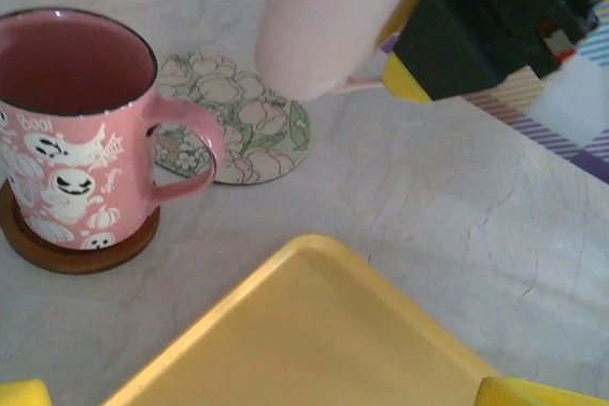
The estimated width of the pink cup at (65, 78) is 9.6 cm.
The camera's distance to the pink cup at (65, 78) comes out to 23.8 cm.
